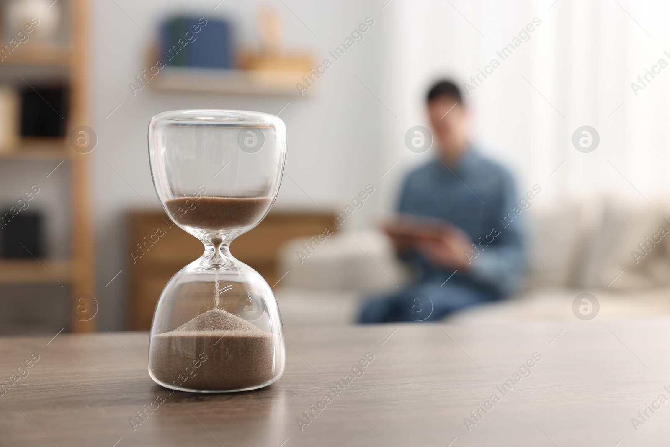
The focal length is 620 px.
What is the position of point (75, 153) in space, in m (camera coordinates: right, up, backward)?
(-1.14, 0.31, -2.73)

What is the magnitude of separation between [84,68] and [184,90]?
1.92 feet

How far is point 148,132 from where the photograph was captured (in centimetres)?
59

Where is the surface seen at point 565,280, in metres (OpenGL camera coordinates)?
(0.85, -0.21, -2.32)

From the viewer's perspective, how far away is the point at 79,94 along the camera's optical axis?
2707 millimetres

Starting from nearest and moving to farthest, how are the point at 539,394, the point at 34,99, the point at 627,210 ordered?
the point at 539,394, the point at 627,210, the point at 34,99

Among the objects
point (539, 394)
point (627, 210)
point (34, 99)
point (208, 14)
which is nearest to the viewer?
point (539, 394)

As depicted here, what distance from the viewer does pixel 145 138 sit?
3.22 meters

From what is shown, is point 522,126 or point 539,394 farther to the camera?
point 522,126

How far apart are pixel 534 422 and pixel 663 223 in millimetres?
1776

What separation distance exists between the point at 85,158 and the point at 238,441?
2.58 m

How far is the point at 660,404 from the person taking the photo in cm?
55

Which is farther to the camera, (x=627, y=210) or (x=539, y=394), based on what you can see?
(x=627, y=210)

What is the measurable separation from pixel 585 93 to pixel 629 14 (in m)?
0.35

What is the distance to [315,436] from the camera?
0.45 meters

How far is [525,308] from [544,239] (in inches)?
19.2

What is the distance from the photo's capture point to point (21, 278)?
2.70 m

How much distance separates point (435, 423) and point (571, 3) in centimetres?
276

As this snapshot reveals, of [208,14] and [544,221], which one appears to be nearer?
[544,221]

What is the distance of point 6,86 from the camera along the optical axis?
2850mm

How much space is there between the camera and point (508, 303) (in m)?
2.15

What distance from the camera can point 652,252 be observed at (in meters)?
2.04

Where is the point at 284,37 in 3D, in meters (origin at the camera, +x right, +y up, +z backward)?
(-0.28, 1.02, -3.40)
